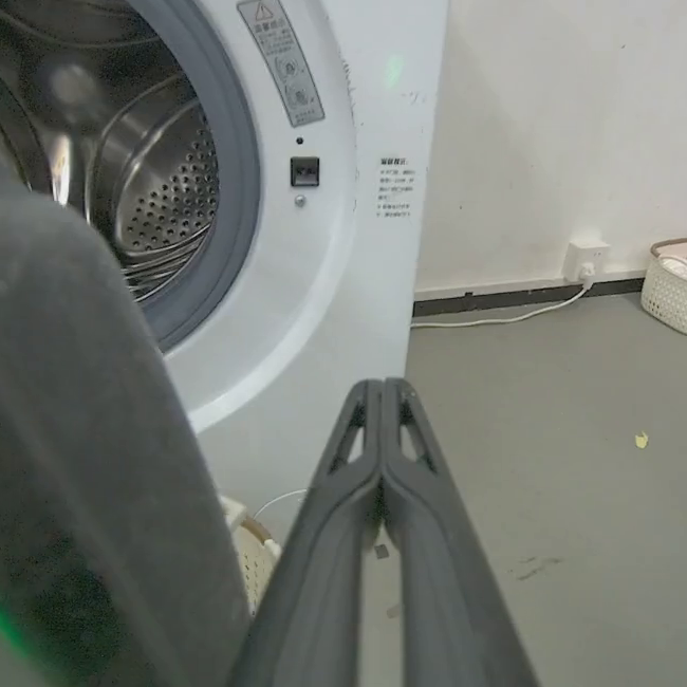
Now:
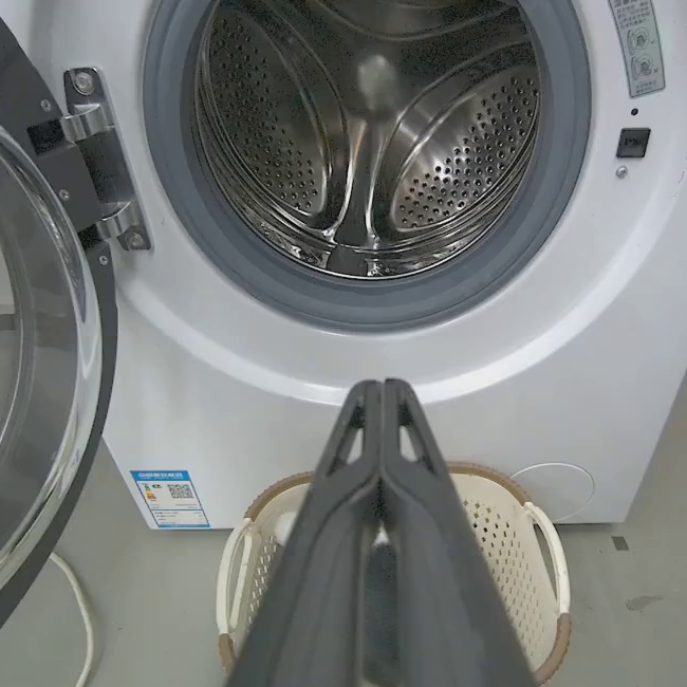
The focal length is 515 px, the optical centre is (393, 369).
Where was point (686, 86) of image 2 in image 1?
[342, 116]
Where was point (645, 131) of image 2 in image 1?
[314, 160]
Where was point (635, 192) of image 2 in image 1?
[318, 220]
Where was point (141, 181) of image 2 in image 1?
out of view
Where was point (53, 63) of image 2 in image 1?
out of view
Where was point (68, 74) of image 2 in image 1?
out of view
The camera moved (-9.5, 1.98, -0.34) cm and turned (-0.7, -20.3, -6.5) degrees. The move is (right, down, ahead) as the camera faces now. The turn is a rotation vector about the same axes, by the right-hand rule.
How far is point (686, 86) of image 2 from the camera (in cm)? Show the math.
In image 1: (342, 116)
Lens distortion: too large to triangulate
Depth: about 35.7 cm
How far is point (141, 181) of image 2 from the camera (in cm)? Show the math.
In image 1: out of view, so can't triangulate
Depth: about 41.3 cm
